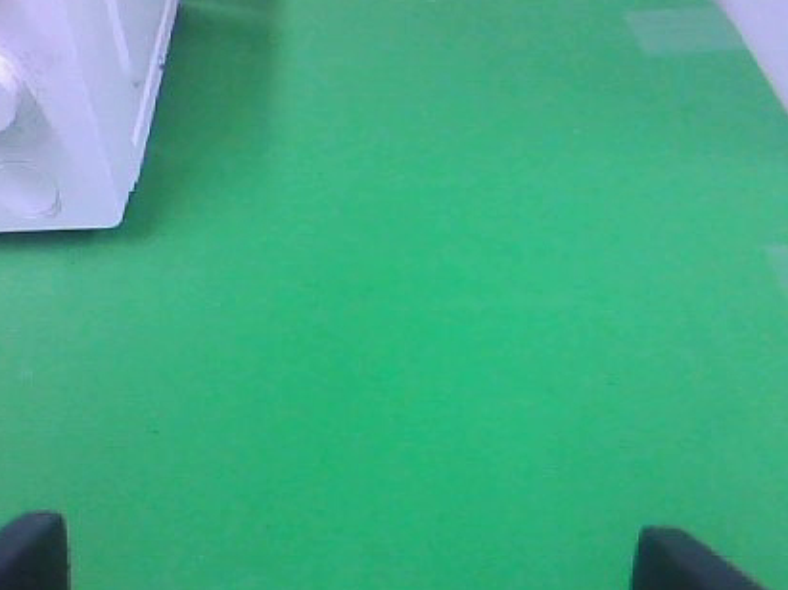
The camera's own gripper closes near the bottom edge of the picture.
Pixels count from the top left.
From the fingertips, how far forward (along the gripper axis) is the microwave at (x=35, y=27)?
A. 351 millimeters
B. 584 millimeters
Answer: A
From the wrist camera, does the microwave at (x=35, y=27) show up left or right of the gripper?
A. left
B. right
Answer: A
